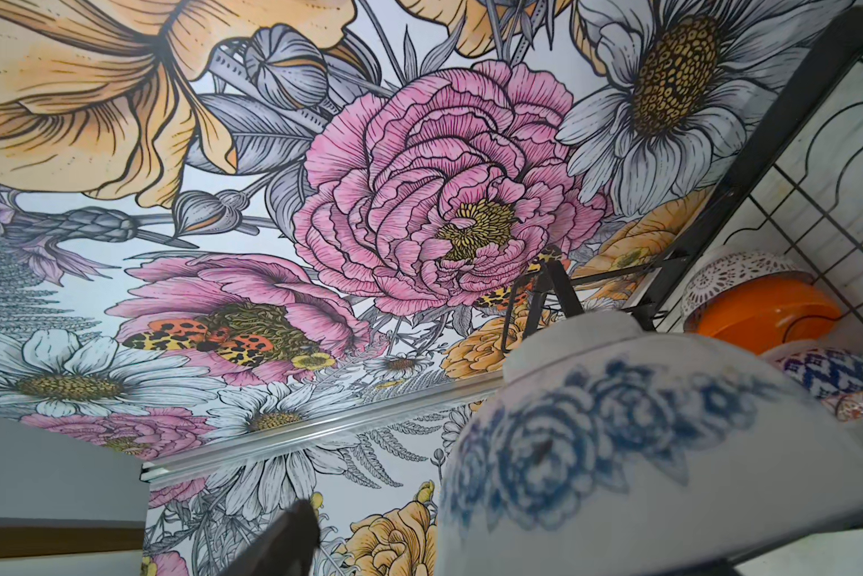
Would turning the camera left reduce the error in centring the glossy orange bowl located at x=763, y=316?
No.
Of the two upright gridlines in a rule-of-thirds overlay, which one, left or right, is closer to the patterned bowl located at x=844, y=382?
Right.
